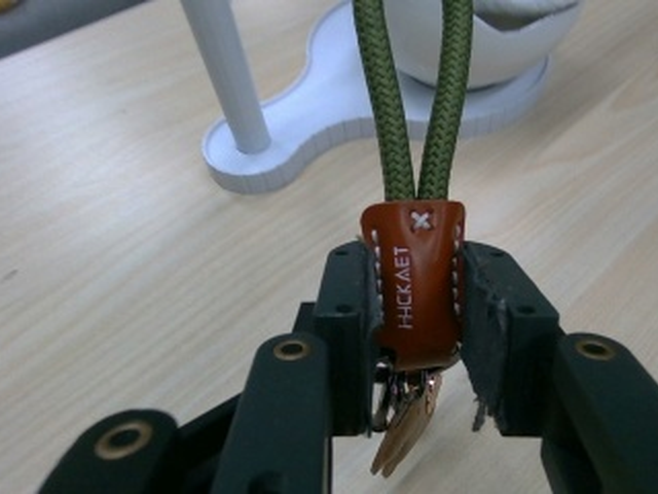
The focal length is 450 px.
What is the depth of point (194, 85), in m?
0.313
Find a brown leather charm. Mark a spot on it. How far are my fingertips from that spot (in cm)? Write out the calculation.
Where the fingertips would meet: pixel (418, 276), depth ≈ 11.4 cm
Brown leather charm: pixel (412, 229), depth ≈ 9.8 cm
Ahead = object depth - fingertip depth = 9.8 - 11.4 = -1.6 cm
Right of the fingertips ≈ -0.3 cm
Down from the fingertips ≈ -1.1 cm
Total distance = √(ahead² + right² + down²) = √((-1.6)² + (-0.3)² + (-1.1)²) = 2.0 cm
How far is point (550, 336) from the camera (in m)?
0.075
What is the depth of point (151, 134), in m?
0.285
